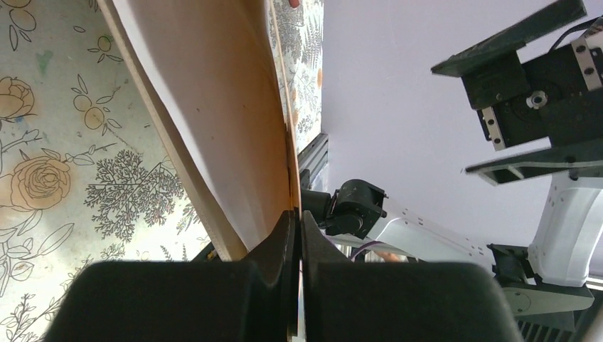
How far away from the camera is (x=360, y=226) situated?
0.464 m

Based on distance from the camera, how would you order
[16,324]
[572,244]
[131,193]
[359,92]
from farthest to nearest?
[359,92], [572,244], [131,193], [16,324]

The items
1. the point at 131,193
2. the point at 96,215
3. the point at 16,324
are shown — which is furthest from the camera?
the point at 131,193

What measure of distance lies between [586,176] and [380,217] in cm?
24.8

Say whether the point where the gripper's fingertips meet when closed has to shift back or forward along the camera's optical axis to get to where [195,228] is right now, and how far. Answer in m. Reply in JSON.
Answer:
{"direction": "forward", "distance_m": 0.125}

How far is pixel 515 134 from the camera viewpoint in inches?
11.87

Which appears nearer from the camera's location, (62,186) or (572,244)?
(62,186)

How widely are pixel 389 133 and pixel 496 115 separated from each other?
45.8cm

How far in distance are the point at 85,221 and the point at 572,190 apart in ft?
1.659

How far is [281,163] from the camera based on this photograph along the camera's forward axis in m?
0.157

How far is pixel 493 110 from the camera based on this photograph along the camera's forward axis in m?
0.304

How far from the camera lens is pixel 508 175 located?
28.3 centimetres

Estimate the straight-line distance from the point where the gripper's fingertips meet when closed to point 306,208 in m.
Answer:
0.353

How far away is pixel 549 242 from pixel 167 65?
0.512 m

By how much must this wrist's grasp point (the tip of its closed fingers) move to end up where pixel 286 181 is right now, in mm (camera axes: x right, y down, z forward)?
(-6, -15, 8)

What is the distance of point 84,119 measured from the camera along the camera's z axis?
0.535ft

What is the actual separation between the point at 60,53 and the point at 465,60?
0.934ft

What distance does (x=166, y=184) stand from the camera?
0.758ft

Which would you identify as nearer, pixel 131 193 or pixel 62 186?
pixel 62 186

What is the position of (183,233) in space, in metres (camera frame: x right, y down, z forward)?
(-0.101, 0.050, 0.257)

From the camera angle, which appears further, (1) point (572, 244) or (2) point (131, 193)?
(1) point (572, 244)

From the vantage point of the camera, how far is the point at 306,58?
54.1 centimetres

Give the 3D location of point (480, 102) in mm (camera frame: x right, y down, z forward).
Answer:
(179, -72, 306)

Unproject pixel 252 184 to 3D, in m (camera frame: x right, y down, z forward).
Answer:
(-0.027, 0.005, 0.161)

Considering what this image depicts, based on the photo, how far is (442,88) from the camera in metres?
0.689

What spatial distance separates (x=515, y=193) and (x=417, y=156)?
0.802ft

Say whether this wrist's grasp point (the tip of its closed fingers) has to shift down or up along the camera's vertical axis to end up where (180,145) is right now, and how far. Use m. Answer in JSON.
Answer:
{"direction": "up", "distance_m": 0.033}
